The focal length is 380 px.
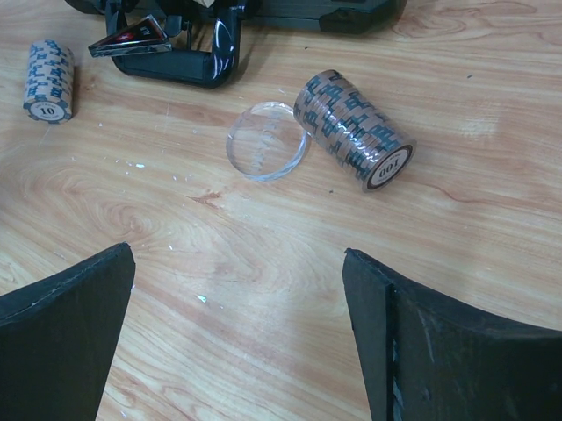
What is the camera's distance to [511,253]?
0.670ft

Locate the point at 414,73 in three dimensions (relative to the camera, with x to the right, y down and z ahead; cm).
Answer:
(8.6, -8.9, 25.1)

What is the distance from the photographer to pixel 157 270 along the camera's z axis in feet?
0.88

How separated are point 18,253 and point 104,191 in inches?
4.04

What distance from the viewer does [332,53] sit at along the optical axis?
0.27 m

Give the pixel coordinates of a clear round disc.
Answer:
[268,140]

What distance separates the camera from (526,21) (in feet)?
0.78

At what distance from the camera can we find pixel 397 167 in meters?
0.22

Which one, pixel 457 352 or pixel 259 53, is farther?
pixel 259 53

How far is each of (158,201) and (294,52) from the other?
0.505ft

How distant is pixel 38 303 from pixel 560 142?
0.25 m

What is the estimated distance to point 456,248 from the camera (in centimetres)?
21.3

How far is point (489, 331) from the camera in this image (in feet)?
0.22

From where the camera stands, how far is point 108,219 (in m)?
0.29

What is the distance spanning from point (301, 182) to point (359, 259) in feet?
0.43

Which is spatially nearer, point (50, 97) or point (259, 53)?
point (259, 53)

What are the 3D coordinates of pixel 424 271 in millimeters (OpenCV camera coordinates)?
(79, 34, 214)

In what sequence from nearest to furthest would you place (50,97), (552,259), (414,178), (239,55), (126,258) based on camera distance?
(126,258) → (552,259) → (414,178) → (239,55) → (50,97)
